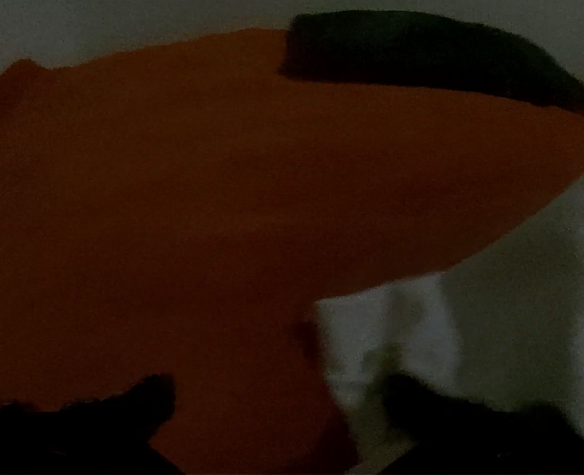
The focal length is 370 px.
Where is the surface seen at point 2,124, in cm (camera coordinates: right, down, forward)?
(-40.2, -17.8, 38.1)

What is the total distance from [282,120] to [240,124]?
0.034 metres

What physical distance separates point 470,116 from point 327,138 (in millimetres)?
156

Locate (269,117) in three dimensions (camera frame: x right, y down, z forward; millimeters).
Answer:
(-18, -98, 289)

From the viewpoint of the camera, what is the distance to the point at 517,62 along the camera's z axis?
434mm

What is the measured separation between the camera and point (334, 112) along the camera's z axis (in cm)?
29.5

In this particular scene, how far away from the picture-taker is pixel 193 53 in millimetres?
463

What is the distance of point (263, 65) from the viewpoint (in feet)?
1.324

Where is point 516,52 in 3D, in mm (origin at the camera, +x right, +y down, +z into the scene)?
(343, -302, 441)

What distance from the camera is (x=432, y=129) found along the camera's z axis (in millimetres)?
278

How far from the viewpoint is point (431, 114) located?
30.1 centimetres

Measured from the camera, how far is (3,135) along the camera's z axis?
345 mm

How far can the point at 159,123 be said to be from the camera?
293mm

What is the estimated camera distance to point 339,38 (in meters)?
0.441
